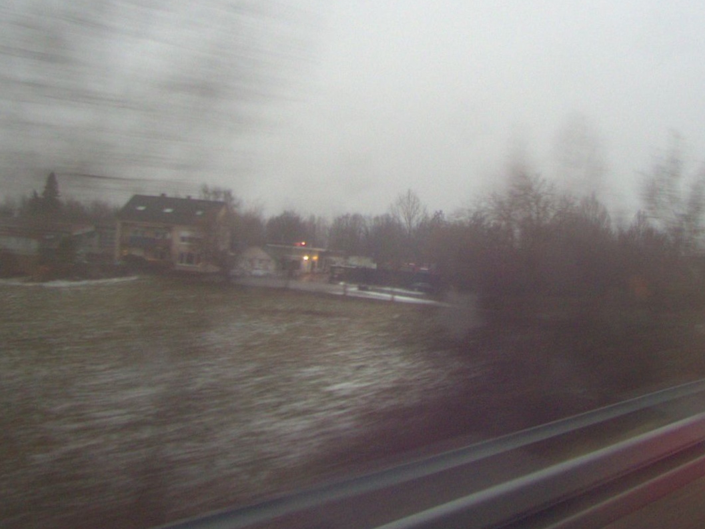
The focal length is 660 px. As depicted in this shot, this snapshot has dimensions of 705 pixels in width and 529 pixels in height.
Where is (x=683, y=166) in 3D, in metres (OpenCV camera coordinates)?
(9.52, -2.70, 18.57)

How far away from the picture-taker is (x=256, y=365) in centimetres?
2939

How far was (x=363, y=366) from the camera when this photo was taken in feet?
101

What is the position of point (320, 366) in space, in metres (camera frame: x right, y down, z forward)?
(-1.38, 4.41, 29.92)

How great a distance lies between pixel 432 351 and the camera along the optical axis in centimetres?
988

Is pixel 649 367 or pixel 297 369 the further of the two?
pixel 297 369

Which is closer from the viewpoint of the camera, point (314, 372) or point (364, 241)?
point (314, 372)

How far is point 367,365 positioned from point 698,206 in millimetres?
16220

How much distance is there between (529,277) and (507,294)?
53cm

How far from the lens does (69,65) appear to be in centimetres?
562

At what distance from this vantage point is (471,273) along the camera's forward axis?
11050mm

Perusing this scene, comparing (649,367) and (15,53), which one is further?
(649,367)

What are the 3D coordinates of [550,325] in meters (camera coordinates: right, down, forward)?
(2.76, 0.82, 9.10)

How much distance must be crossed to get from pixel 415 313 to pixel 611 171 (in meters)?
7.99

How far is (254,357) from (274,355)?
1155 millimetres

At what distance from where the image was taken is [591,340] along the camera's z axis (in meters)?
9.28

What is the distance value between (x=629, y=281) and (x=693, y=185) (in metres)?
10.0

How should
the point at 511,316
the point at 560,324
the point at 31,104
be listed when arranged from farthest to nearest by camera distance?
the point at 511,316, the point at 560,324, the point at 31,104

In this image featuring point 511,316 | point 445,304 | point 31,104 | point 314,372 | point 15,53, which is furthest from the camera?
point 314,372

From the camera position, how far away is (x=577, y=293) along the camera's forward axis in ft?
32.5

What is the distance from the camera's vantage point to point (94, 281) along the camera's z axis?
8.22m

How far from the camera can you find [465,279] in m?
10.7

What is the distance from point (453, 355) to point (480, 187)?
816 cm
